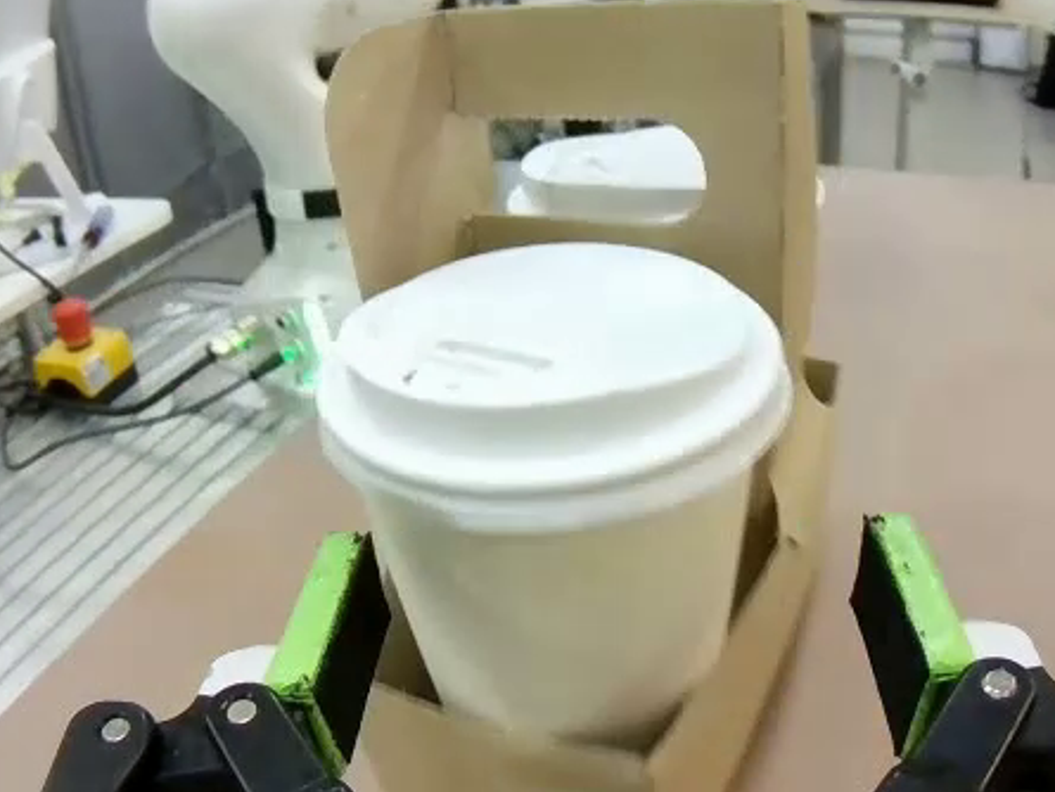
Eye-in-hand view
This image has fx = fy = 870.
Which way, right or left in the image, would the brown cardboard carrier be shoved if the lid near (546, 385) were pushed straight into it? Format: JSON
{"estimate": "right"}
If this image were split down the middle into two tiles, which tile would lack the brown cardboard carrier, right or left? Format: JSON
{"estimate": "left"}
